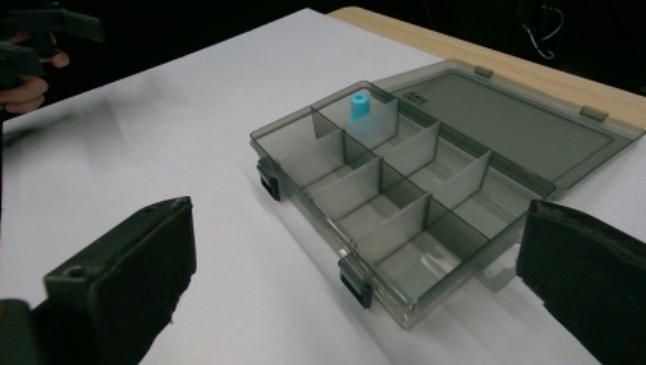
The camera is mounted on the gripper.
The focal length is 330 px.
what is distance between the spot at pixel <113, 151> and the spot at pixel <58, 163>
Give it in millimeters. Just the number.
63

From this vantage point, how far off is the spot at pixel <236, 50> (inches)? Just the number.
20.6

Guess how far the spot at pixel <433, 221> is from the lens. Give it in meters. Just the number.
0.227

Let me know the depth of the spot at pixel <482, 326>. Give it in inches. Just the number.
7.7

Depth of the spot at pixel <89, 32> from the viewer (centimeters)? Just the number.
37.2

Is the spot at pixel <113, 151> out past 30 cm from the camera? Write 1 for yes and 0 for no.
1

